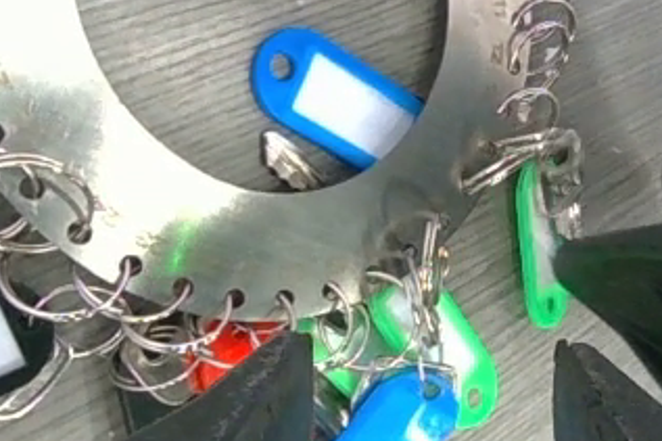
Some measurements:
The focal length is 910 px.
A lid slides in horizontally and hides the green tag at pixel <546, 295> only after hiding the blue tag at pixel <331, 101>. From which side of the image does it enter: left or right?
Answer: left
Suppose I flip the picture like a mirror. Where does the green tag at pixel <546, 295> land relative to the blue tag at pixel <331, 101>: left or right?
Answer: left
